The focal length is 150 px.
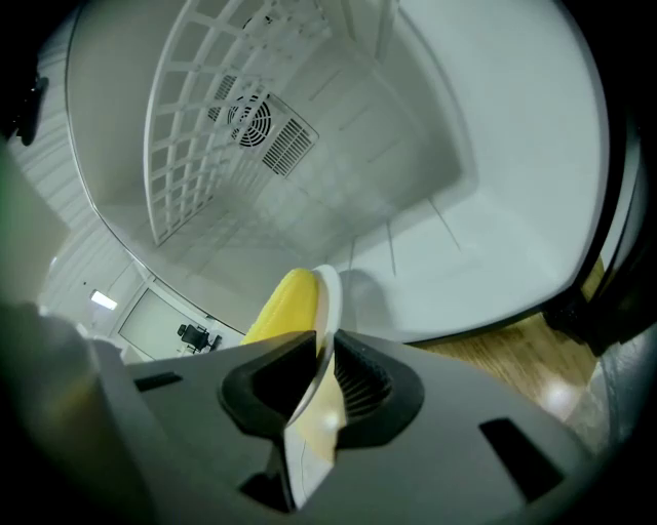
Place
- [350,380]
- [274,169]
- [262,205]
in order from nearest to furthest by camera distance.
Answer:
[350,380], [274,169], [262,205]

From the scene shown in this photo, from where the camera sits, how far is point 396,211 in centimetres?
20.7

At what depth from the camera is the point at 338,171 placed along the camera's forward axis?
224 millimetres

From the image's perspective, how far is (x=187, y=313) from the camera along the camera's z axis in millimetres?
2987

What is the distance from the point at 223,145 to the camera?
165 millimetres

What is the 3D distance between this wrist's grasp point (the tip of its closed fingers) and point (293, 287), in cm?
5.4

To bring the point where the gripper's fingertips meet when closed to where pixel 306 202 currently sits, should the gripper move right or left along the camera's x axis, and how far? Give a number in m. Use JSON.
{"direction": "left", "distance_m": 0.034}

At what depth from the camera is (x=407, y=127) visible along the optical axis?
15.3cm

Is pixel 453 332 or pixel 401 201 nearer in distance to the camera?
pixel 453 332

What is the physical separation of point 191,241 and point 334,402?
33.3 cm

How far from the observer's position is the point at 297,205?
283 millimetres

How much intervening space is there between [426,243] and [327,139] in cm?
19.3

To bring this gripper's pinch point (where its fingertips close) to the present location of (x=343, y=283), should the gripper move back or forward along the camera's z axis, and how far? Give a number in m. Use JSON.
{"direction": "forward", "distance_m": 0.097}

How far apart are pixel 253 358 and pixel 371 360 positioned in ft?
0.19

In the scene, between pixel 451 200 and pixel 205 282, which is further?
pixel 205 282

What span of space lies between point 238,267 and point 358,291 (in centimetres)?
22.9

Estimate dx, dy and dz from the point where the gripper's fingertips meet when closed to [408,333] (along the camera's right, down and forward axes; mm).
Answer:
(70, 6, 1)

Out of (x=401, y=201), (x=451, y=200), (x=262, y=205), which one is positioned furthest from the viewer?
(x=262, y=205)

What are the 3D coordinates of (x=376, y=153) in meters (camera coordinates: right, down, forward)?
(0.068, -0.151, 0.191)

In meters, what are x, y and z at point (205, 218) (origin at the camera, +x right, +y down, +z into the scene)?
(-0.239, -0.079, 0.251)

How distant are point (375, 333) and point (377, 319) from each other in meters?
0.01

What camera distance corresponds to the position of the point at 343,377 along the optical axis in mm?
93

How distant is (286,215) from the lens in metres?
0.30

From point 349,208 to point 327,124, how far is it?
5.42 inches

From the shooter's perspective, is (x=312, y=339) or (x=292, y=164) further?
(x=292, y=164)

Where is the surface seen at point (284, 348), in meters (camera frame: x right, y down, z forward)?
(-0.024, 0.050, 0.079)

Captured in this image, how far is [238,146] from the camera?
202 mm
